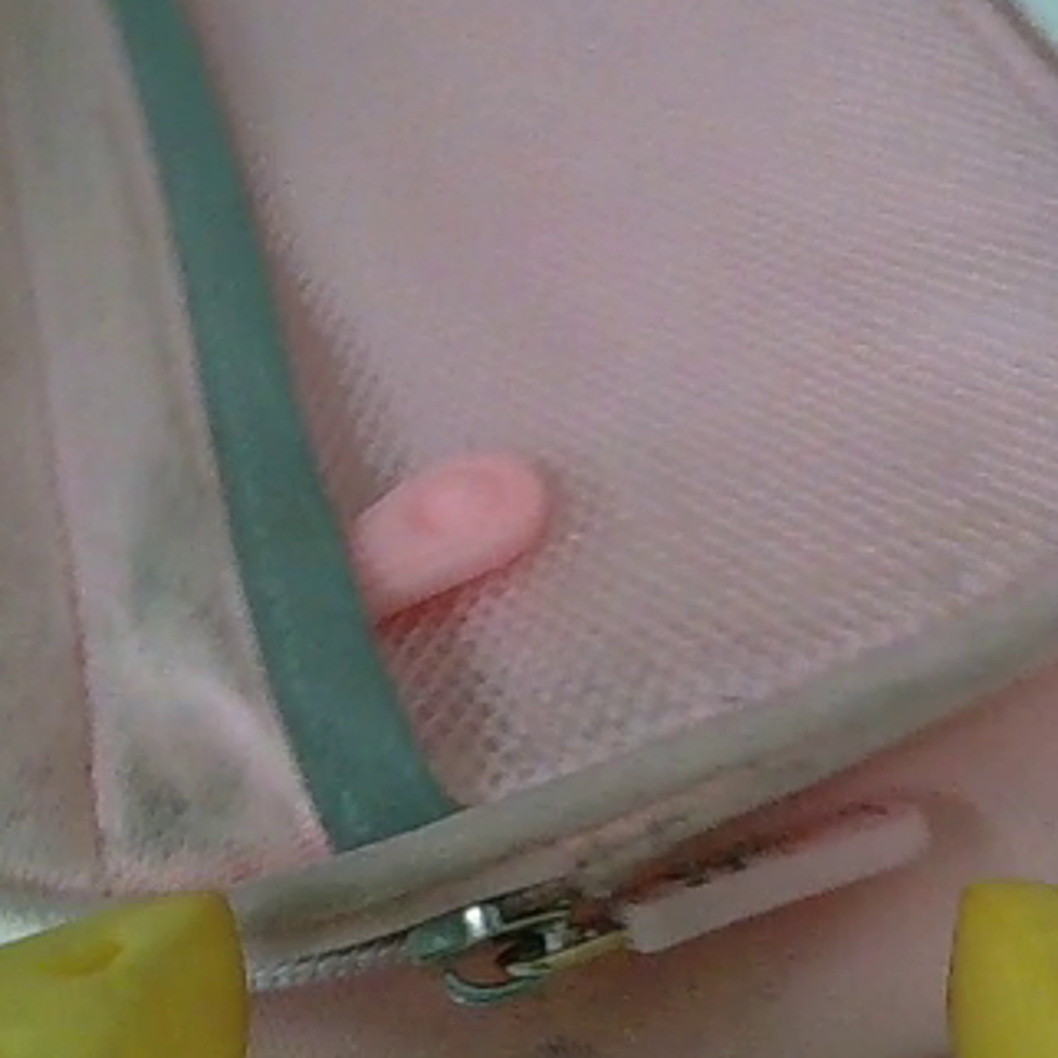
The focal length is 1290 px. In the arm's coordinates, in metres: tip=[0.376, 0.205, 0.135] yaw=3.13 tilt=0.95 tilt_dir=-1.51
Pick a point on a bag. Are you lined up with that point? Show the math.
Bag: pixel (290, 103)
Going straight down, the gripper lands at: (611, 972)
Gap right in the image ≈ -0.038 m
Gap up in the image ≈ 0.105 m
Image right, in the arm's axes = (cos(yaw), sin(yaw)) = (cos(3.13), sin(3.13)) = (-1.000, 0.012)
Image up, in the arm's axes = (-sin(yaw), cos(yaw)) = (-0.012, -1.000)
Move = gap right * image right + gap up * image up = -0.038 * (-1.000, 0.012) + 0.105 * (-0.012, -1.000) = (0.037, -0.105) m
New position = tip + move = (0.376, 0.205) + (0.037, -0.105) = (0.413, 0.100) m
Distance to move = sqrt(0.037^2 + (-0.105)^2) = 0.111 m
Lined up (within 0.02 m)? 0.111 >= 0.02, so no
